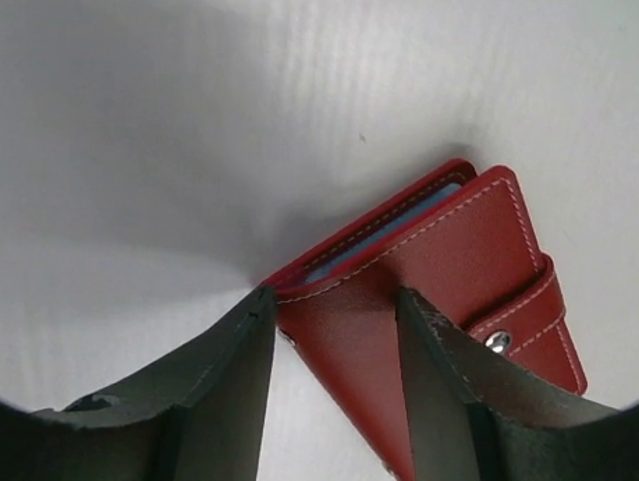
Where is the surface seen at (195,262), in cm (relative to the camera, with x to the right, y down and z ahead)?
(-3.4, 0.6, 15.1)

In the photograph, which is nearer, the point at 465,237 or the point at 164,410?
the point at 164,410

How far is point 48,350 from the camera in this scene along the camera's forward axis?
150 millimetres

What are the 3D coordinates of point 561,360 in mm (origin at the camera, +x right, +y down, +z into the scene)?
(84, 41, 186)

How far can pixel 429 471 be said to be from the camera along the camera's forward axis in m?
0.09

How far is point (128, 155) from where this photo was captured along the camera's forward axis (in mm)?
133

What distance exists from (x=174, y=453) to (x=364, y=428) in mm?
127

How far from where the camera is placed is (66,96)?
123mm

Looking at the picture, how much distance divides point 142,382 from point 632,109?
0.17 m

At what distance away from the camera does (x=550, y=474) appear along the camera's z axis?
0.156 ft

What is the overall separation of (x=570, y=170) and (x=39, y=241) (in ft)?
0.52

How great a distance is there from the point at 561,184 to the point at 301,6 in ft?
0.34

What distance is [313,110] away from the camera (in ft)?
0.47

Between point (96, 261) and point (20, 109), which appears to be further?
point (96, 261)

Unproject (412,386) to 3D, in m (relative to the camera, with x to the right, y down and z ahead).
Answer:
(0.020, 0.031, 0.115)

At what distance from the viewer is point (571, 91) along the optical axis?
163 mm

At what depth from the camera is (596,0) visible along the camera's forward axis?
15.2 centimetres

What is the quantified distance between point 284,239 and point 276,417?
67 mm

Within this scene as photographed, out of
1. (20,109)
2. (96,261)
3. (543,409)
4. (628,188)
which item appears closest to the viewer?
(543,409)

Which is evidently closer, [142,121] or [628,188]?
[142,121]

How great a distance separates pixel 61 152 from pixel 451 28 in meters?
0.10

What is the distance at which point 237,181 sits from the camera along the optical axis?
0.473 ft

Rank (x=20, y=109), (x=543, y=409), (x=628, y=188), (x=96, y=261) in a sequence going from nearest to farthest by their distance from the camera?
(x=543, y=409) → (x=20, y=109) → (x=96, y=261) → (x=628, y=188)
